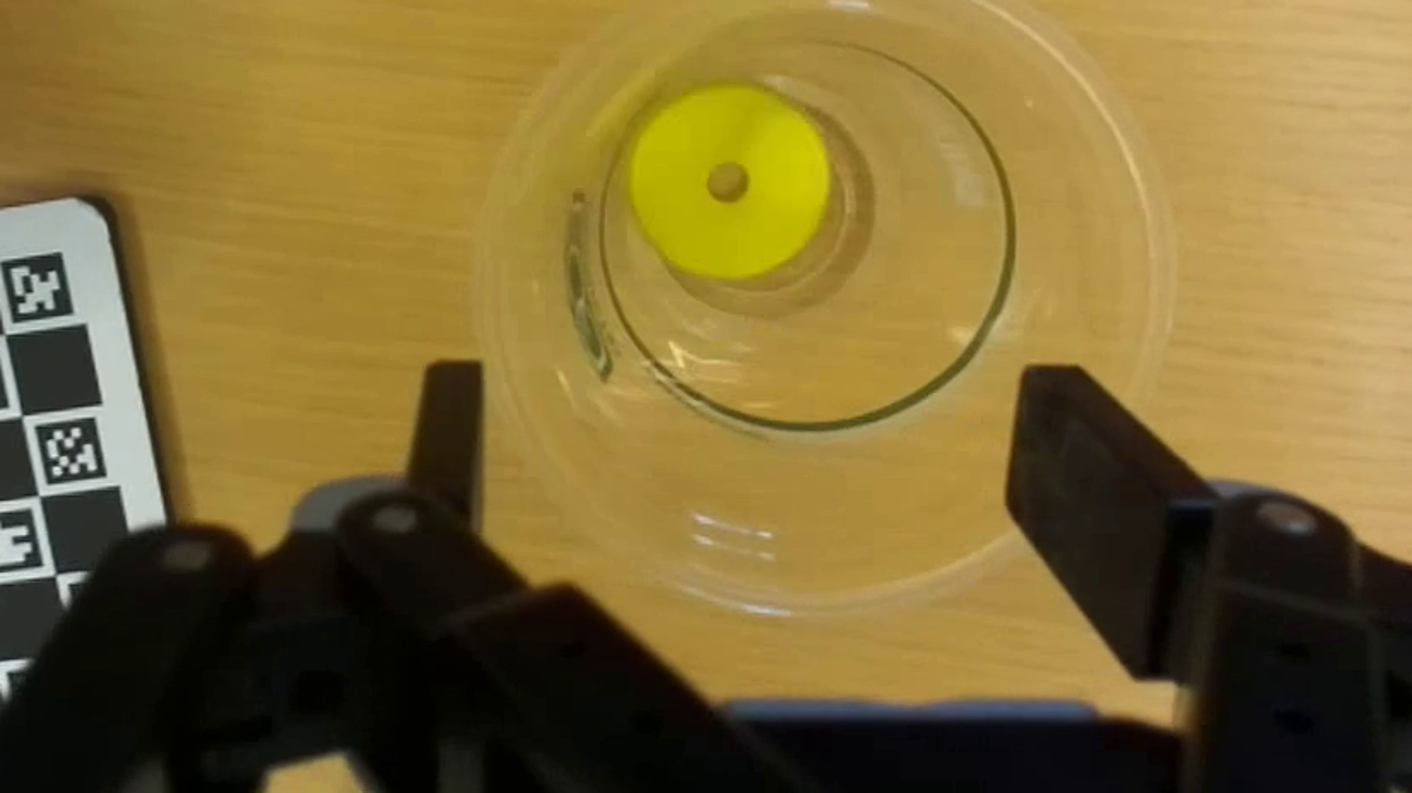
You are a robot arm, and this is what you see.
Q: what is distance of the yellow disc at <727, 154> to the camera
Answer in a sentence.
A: In camera coordinates, the yellow disc at <727, 154> has a depth of 19.3 centimetres.
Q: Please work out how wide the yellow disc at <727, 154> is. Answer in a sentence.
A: A gripper closing on the yellow disc at <727, 154> needs an opening of about 3.1 centimetres.
